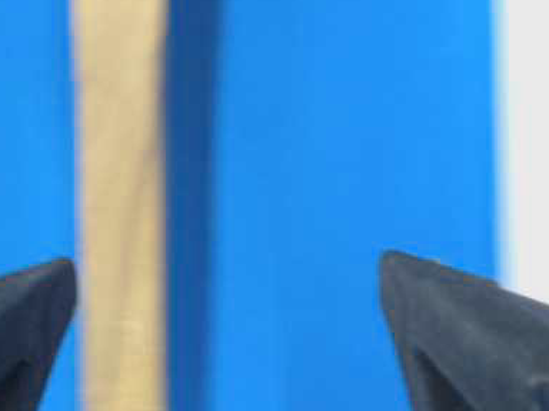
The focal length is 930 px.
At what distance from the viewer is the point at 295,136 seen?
0.247 m

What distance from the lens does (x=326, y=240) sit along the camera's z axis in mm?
241

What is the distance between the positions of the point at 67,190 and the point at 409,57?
0.098 m

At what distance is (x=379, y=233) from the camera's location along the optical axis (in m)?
0.243

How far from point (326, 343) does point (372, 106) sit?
0.064 m

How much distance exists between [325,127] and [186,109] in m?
0.037

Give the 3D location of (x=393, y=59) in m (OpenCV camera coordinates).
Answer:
(0.032, -0.039, 0.253)

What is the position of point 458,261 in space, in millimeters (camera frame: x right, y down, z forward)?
(47, 15, 241)

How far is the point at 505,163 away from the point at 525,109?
16 mm

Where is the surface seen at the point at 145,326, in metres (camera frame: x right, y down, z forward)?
(-0.031, 0.029, 0.219)

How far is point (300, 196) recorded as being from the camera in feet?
0.799

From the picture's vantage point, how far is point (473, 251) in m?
0.243

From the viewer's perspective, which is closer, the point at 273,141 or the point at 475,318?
the point at 475,318

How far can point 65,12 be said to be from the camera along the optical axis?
9.87 inches

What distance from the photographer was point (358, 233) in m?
0.242

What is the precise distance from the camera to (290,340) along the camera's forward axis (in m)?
0.235

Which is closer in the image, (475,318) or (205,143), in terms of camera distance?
(475,318)

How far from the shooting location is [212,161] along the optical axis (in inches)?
9.60

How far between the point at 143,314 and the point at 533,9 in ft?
0.440

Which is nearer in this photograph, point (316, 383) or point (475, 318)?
point (475, 318)

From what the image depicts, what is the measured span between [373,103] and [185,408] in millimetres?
94
